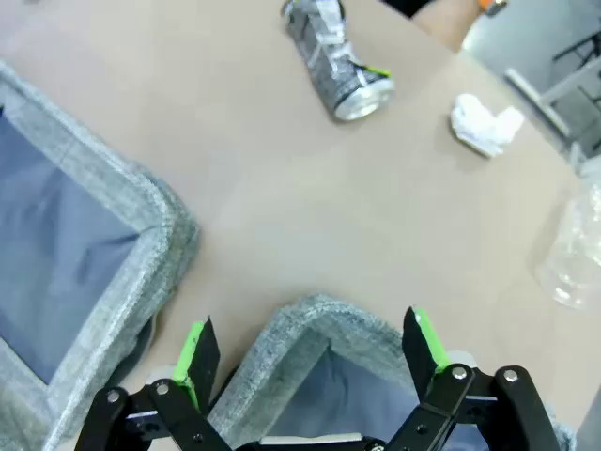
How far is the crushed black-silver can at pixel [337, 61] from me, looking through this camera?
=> The depth of the crushed black-silver can at pixel [337, 61] is 233 millimetres.
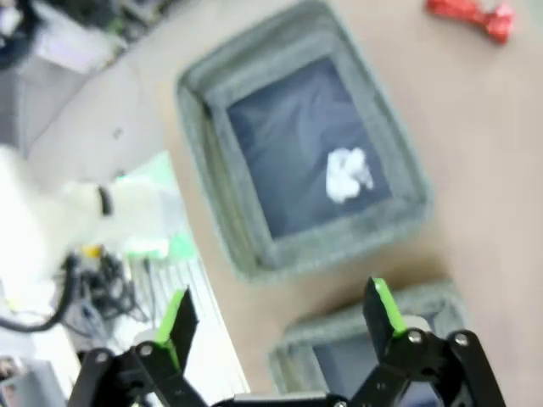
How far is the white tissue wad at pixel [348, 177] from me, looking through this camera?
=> The depth of the white tissue wad at pixel [348, 177] is 344 millimetres.
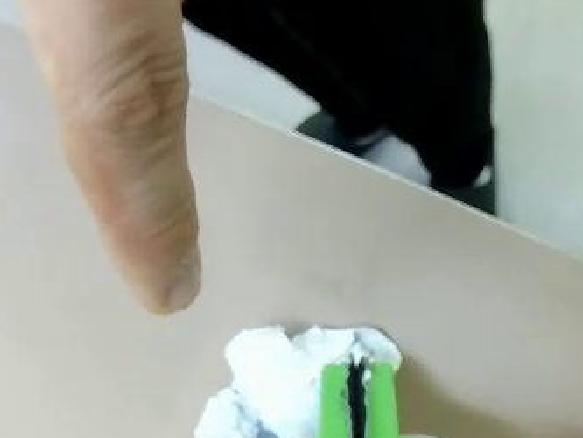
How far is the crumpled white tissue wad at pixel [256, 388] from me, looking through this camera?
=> The depth of the crumpled white tissue wad at pixel [256, 388] is 162 millimetres.
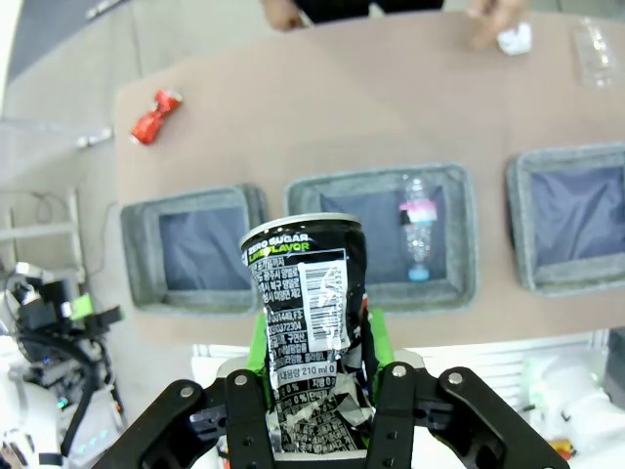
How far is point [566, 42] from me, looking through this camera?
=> The depth of point [566, 42] is 451 millimetres.
